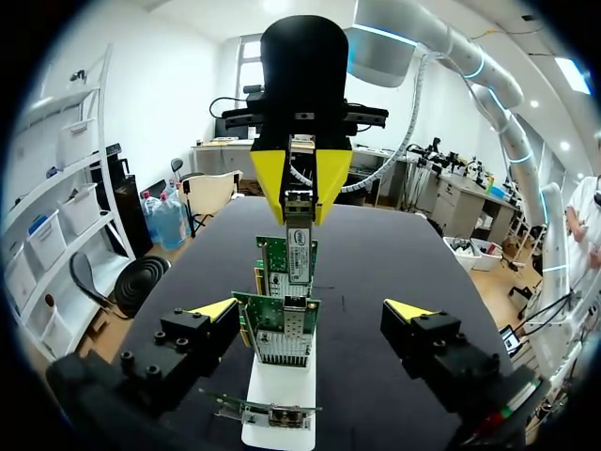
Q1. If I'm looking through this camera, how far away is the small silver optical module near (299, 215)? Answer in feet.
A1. 0.4 ft

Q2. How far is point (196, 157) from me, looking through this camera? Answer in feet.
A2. 7.9 ft

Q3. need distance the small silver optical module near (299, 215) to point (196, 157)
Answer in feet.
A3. 9.8 ft

